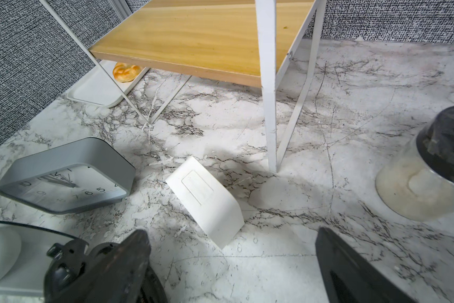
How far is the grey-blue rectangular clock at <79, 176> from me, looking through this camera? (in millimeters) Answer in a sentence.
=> Looking through the camera, the grey-blue rectangular clock at <79, 176> is about 251 millimeters away.
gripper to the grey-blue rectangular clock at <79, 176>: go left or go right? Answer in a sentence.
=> The grey-blue rectangular clock at <79, 176> is positioned to the gripper's left.
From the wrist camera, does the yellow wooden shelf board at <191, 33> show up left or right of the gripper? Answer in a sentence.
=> Measured against the claw, the yellow wooden shelf board at <191, 33> lies left.
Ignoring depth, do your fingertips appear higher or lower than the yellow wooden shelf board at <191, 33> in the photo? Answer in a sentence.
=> The fingertips are lower in the photo.
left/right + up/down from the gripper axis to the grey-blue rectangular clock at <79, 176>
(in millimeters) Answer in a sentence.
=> To center the grey-blue rectangular clock at <79, 176> on the tool axis, the gripper moves 219 millimeters left and 68 millimeters down.
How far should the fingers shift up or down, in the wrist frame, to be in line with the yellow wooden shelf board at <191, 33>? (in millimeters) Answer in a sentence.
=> In the gripper frame, the vertical correction needed to align with the yellow wooden shelf board at <191, 33> is 99 millimeters up.
